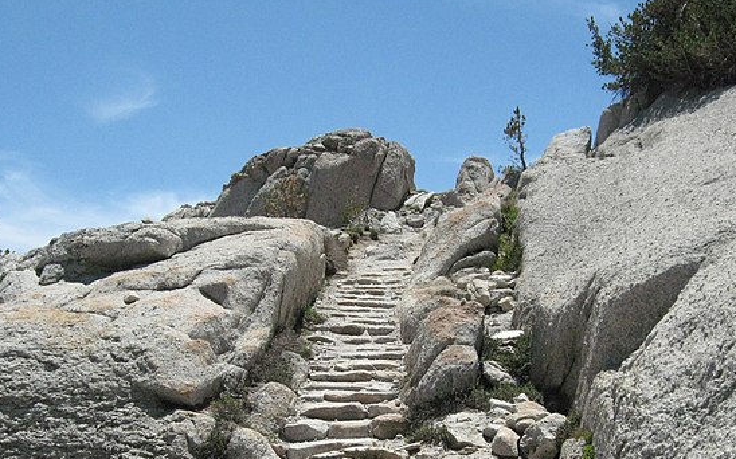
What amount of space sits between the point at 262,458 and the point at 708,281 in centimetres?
564

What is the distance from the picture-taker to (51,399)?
12.2 m

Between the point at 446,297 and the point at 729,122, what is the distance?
227 inches

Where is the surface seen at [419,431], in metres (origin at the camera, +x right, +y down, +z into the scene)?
(0.66, 2.59, 12.49)

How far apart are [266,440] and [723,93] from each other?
38.2 ft

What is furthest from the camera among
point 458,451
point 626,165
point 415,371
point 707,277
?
point 626,165

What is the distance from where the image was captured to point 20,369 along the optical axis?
40.8ft

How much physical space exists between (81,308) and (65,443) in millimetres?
2787

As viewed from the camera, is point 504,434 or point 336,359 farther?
point 336,359

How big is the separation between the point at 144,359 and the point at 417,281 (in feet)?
22.1

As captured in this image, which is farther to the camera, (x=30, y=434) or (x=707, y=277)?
(x=30, y=434)

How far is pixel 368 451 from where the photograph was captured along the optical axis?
11.8 m

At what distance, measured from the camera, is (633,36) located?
22392 millimetres

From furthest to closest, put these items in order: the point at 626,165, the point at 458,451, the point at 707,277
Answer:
the point at 626,165, the point at 458,451, the point at 707,277

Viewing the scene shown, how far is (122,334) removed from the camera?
13.3 m

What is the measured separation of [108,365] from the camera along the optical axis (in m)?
12.8

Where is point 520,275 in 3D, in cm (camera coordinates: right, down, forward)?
(255, 78, 1635)

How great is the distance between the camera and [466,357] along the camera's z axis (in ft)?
44.3

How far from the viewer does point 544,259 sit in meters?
15.7

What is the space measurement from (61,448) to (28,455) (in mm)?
373

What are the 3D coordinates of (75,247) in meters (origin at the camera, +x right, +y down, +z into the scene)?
(-4.97, 0.31, 16.72)

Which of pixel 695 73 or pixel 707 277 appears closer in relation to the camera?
pixel 707 277

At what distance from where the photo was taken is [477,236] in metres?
18.5
